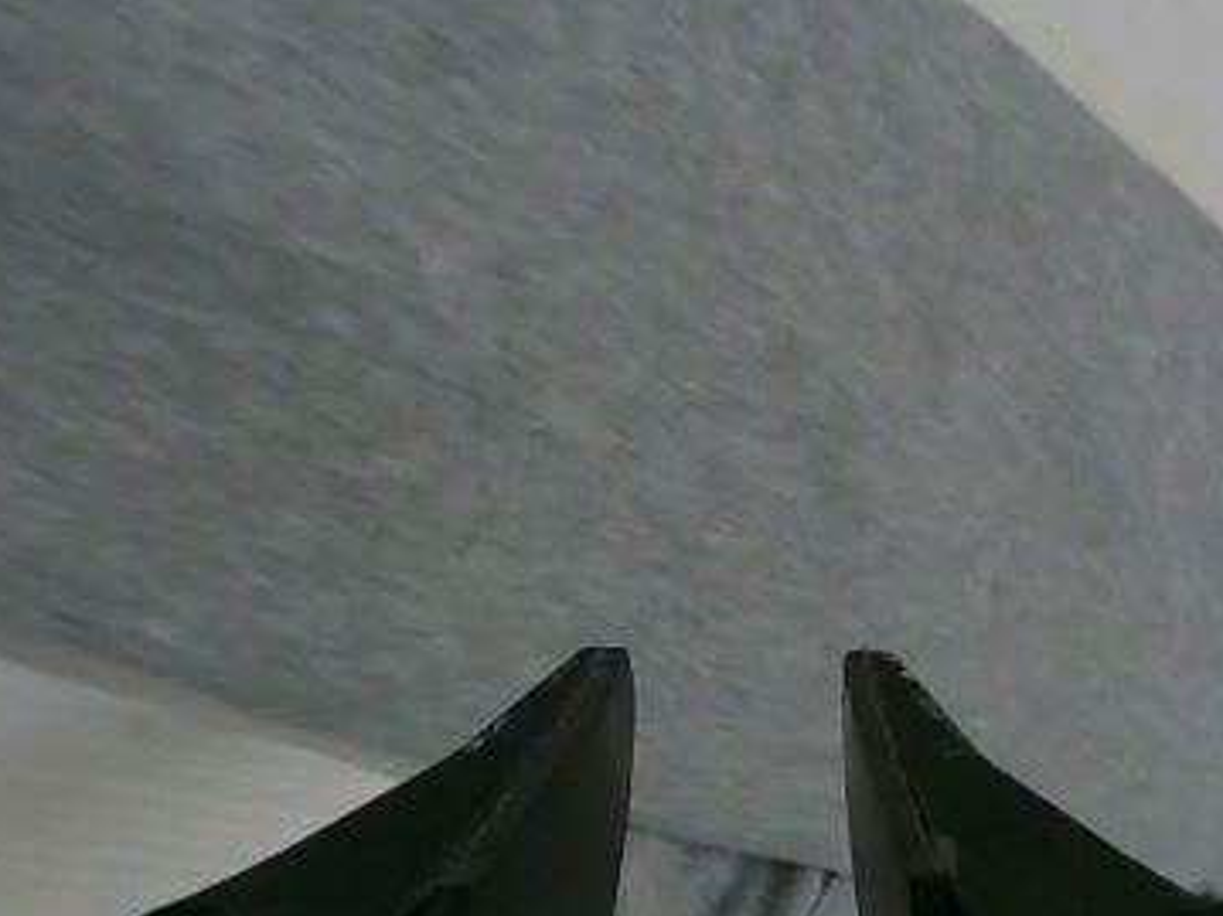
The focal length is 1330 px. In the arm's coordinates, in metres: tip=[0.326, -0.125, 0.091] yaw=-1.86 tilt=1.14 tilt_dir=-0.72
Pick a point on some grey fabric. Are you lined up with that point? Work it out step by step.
Grey fabric: at (362, 223)
Where the gripper would land if lowered straight down: (409, 676)
Offset right in the image: about -0.010 m
Offset up in the image: about 0.070 m
Image right, in the arm's axes = (cos(yaw), sin(yaw)) = (cos(-1.86), sin(-1.86)) = (-0.285, -0.958)
Image up, in the arm's axes = (-sin(yaw), cos(yaw)) = (0.958, -0.285)
Move = offset right * image right + offset up * image up = -0.010 * (-0.285, -0.958) + 0.070 * (0.958, -0.285) = (0.070, -0.010) m
Goal = tip + move = (0.326, -0.125) + (0.070, -0.010) = (0.396, -0.135) m
Distance to move = sqrt(0.070^2 + (-0.010)^2) = 0.071 m
Lined up (within 0.02 m)? 0.071 >= 0.02, so no
